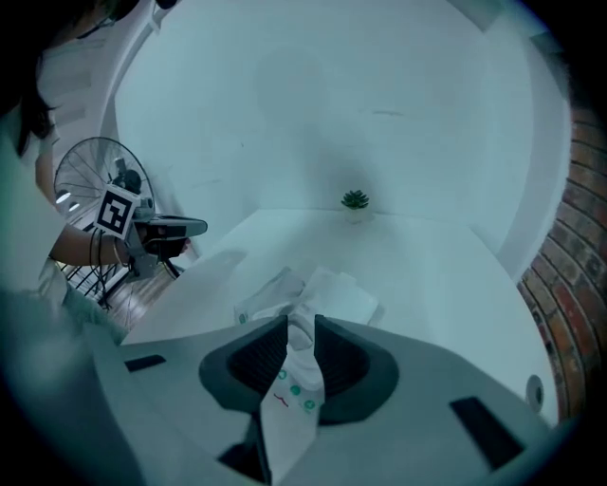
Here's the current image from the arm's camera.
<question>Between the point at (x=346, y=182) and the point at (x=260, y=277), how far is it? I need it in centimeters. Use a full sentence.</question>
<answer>The actual distance between the point at (x=260, y=277) and the point at (x=346, y=182) is close to 36.2 centimeters.</answer>
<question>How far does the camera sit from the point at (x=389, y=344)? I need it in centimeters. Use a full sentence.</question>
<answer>The camera sees the point at (x=389, y=344) at a depth of 6.1 centimeters.</answer>
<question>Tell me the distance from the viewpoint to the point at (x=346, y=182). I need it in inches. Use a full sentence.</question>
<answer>In this image, the depth of the point at (x=346, y=182) is roughly 16.1 inches.</answer>
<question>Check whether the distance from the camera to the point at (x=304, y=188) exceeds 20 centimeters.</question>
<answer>Yes.</answer>
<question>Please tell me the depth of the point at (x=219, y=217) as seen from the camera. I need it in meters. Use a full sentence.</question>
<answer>Along the camera's viewing axis, the point at (x=219, y=217) is 0.663 meters out.</answer>
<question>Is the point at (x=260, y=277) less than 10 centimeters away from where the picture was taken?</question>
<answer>No.</answer>
